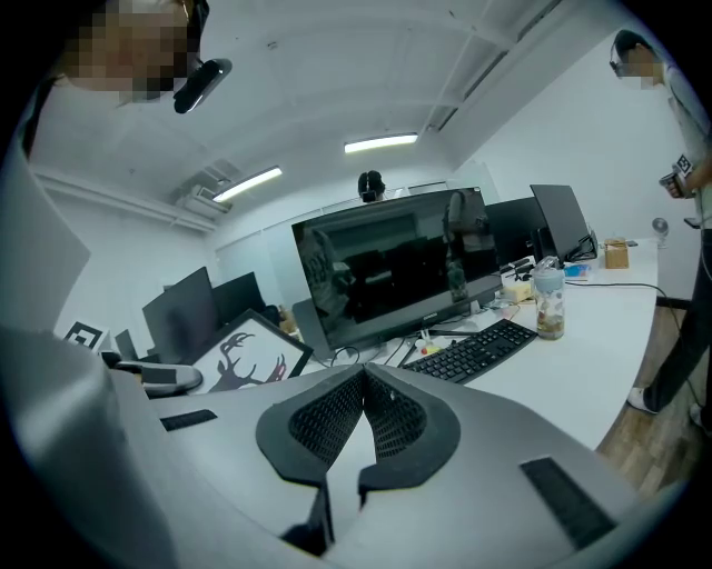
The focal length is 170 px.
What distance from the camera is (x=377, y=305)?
0.448m

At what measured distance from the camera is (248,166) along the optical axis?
2.474m

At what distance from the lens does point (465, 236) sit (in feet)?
1.488

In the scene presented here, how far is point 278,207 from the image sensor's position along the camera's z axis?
2919 millimetres

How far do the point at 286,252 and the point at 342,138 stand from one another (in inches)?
97.32

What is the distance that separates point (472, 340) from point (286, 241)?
3.245m

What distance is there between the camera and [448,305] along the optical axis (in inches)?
18.38

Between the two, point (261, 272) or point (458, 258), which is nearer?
point (458, 258)

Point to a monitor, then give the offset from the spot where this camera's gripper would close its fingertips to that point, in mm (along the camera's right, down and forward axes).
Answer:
(389, 267), offset (81, -96, 335)

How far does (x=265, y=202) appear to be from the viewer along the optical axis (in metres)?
2.892

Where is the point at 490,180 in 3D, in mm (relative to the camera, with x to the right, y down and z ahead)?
(2174, -1753, 2186)

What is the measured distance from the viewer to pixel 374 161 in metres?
2.919

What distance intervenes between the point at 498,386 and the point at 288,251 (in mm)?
3298

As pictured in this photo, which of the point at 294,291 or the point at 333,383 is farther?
the point at 294,291

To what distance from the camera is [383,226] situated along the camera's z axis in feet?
1.414

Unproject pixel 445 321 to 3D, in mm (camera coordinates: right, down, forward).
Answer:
(315, 145, 590)

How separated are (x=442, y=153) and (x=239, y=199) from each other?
4.453m

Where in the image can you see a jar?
(546, 299)
